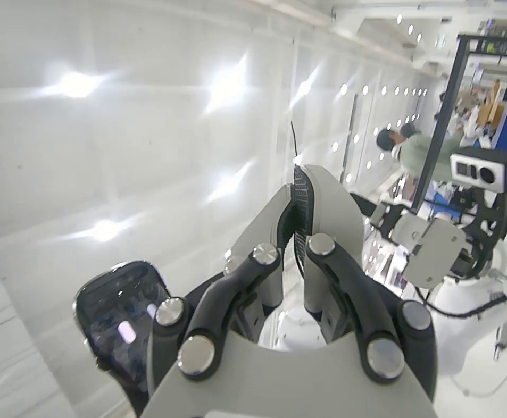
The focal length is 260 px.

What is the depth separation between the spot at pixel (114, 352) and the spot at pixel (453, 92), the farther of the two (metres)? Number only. 0.380
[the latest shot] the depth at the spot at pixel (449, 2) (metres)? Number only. 3.511
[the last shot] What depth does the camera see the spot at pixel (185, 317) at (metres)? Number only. 0.079
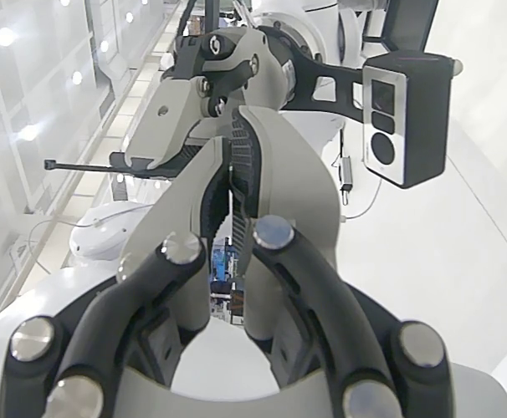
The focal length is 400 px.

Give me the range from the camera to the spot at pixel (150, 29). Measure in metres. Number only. 7.117
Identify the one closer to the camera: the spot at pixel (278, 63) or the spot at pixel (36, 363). spot at pixel (36, 363)
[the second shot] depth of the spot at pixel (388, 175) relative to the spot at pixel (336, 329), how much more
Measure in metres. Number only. 0.151
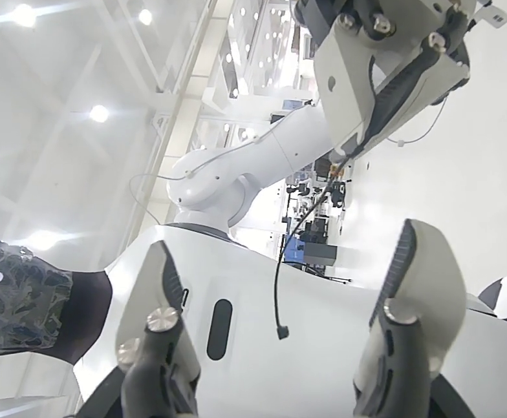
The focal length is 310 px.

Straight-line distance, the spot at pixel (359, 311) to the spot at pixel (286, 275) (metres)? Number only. 0.118
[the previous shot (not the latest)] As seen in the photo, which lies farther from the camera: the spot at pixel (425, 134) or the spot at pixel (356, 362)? spot at pixel (425, 134)
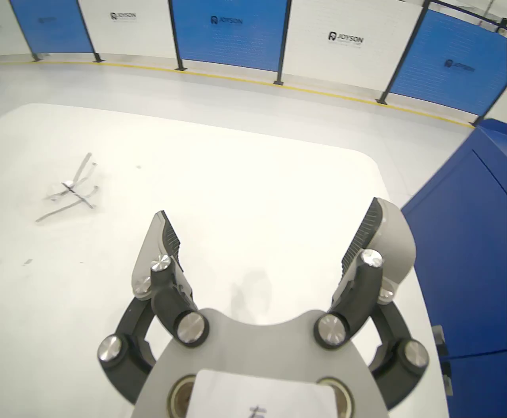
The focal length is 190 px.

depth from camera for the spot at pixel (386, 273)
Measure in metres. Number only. 0.081
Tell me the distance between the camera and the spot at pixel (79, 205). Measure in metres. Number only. 0.282
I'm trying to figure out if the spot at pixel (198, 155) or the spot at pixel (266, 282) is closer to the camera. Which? spot at pixel (266, 282)
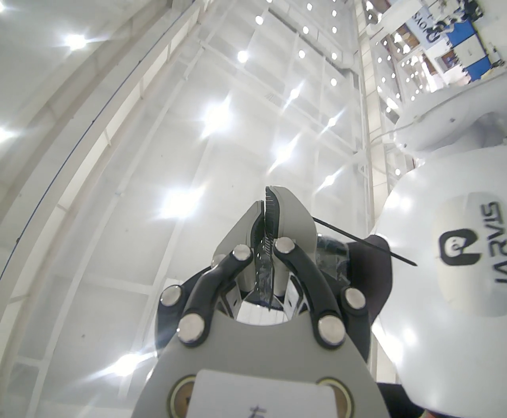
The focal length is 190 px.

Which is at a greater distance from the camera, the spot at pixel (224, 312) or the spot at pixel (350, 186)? spot at pixel (350, 186)
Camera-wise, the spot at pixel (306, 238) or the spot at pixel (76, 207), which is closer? spot at pixel (306, 238)
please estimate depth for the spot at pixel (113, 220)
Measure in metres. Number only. 3.424
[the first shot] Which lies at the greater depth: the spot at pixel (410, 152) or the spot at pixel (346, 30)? spot at pixel (346, 30)
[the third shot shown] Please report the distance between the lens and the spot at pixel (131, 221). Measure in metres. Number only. 5.097
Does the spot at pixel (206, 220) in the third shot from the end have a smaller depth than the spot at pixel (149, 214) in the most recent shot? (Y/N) Y
